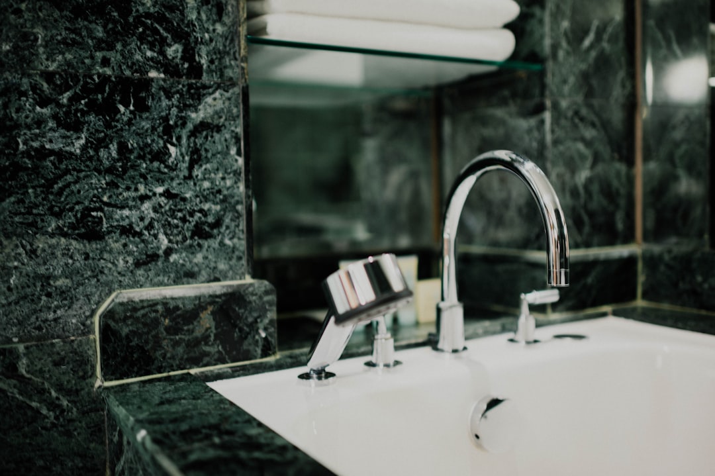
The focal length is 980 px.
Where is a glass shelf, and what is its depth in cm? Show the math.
Location: (351, 72)
Edge pixels: (248, 72), (542, 68)
Apparent span = √((542 − 248)² + (72 − 68)²) = 294 px
True span ≈ 51.5 cm
Distance from the camera = focal length × true span ÷ apparent span = 980 × 51.5 ÷ 294 = 171.7 cm
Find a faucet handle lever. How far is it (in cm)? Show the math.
Location: (527, 316)
Edge pixels: (517, 341), (544, 289)
Apparent span = √((544 − 517)² + (341 − 289)²) = 59 px
True span ≈ 9.5 cm
Distance from the camera = focal length × true span ÷ apparent span = 980 × 9.5 ÷ 59 = 157.8 cm
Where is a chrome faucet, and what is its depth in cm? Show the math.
Location: (449, 236)
Edge pixels: (435, 349), (534, 164)
Apparent span = √((534 − 435)² + (349 − 164)²) = 210 px
True span ≈ 31.0 cm
Distance from the camera = focal length × true span ÷ apparent span = 980 × 31.0 ÷ 210 = 144.7 cm
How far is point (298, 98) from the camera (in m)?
1.776
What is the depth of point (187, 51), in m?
1.391
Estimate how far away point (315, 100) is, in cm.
179.5
